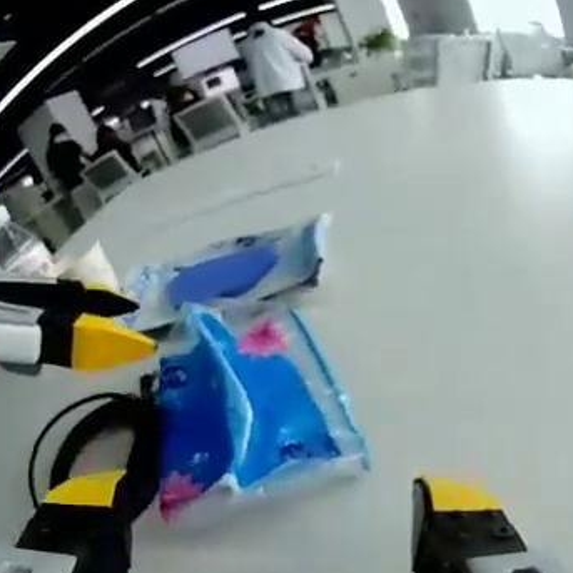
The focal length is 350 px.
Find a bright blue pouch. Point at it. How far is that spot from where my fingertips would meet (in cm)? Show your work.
Where the fingertips would meet: pixel (296, 468), depth ~ 12.8 cm
Bright blue pouch: pixel (256, 416), depth ~ 16.3 cm
Forward = object depth - fingertip depth = 16.3 - 12.8 = 3.5 cm
Right of the fingertips ~ -1.7 cm
Down from the fingertips ~ -1.2 cm
Distance = sqrt(forward**2 + right**2 + down**2) = sqrt(3.5**2 + (-1.7)**2 + (-1.2)**2) = 4.1 cm
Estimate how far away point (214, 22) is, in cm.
363.8
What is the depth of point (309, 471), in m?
0.147
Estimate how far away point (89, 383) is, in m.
0.287
